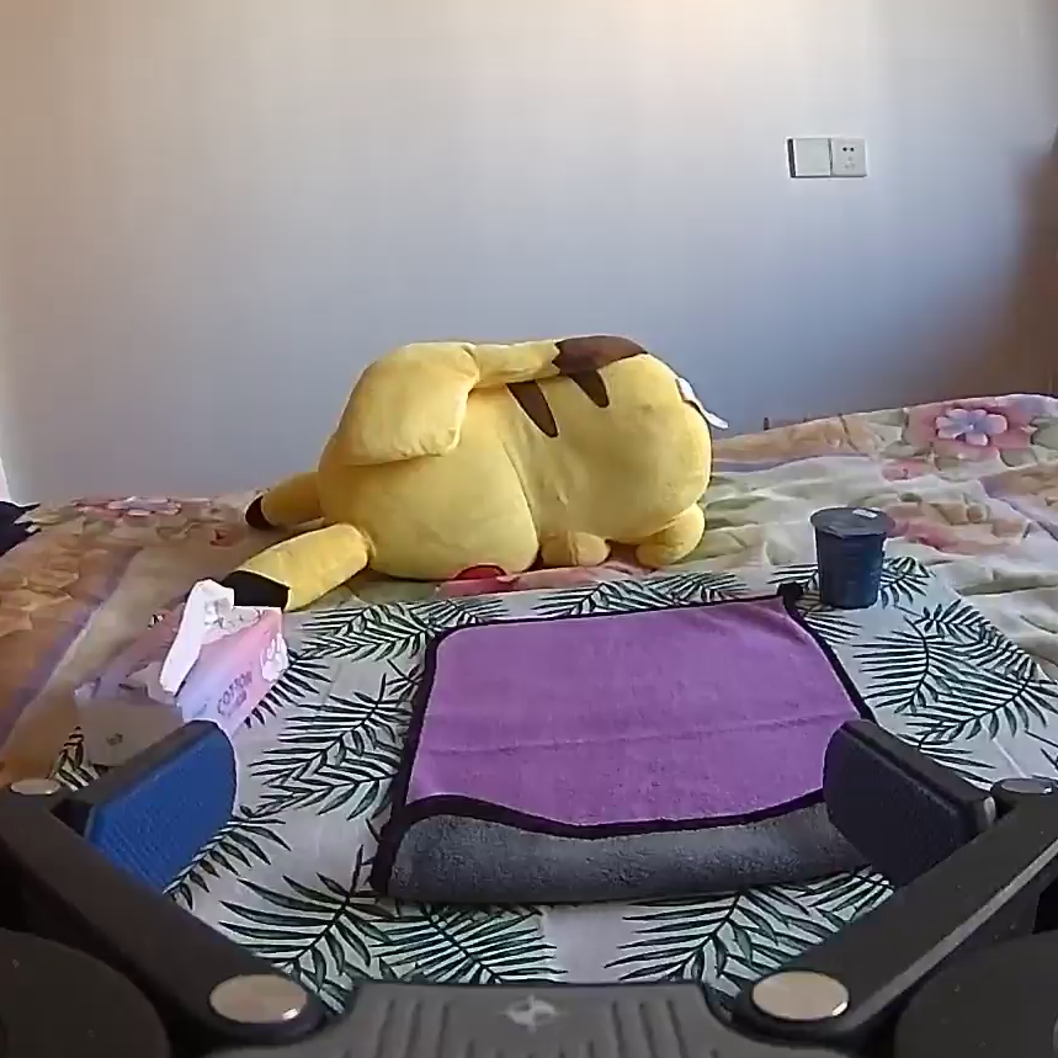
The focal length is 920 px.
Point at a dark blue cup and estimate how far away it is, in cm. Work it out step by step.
Pixel: (846, 556)
Edges: (851, 508), (851, 609)
Span in pixels = 609 - 508 = 101 px
Physical span: about 8.0 cm
Depth = focal length * physical span / span in pixels = 920 * 8.0 / 101 = 72.9 cm
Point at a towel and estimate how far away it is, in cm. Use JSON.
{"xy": [627, 712], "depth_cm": 56.7}
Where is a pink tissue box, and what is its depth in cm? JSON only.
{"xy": [227, 669], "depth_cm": 56.9}
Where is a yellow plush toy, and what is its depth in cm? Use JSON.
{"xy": [514, 476], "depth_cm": 86.0}
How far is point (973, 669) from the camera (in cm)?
58.1
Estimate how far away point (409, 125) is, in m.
1.707
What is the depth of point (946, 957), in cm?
6.3
